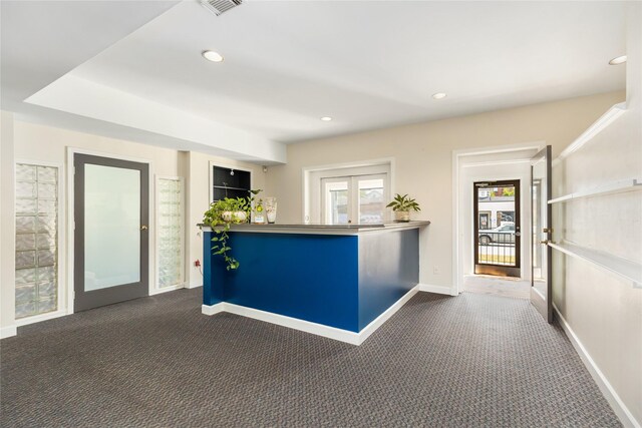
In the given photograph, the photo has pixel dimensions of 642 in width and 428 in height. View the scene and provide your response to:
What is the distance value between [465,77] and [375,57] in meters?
1.07

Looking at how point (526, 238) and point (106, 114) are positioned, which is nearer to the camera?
point (106, 114)

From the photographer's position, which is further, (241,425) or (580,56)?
(580,56)

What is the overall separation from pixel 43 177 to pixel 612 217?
535 centimetres

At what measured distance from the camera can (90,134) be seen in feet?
12.3

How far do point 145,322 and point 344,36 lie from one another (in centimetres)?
352

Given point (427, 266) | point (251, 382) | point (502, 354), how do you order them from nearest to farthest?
point (251, 382) < point (502, 354) < point (427, 266)

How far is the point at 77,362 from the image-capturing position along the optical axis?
2.40 m

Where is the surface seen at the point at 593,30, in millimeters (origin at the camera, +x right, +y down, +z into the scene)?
(2057, -1386, 2211)

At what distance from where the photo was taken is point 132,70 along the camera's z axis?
279 centimetres

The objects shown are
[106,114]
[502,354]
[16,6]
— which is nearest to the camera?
[16,6]

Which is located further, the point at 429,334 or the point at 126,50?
the point at 429,334

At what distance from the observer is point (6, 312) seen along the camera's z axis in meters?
2.93

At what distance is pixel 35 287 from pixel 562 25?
5662mm

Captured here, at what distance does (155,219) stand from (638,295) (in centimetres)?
513

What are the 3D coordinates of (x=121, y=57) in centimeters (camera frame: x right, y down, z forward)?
(-174, -136, 255)

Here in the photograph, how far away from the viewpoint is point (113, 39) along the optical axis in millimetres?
1837

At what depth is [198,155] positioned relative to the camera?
486cm

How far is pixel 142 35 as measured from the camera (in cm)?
225

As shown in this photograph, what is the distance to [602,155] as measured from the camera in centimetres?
204

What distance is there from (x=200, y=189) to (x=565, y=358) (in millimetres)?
5010

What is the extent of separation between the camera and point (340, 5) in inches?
77.0

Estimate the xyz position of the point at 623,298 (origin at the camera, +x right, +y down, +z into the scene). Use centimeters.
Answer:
(178, 50, 172)
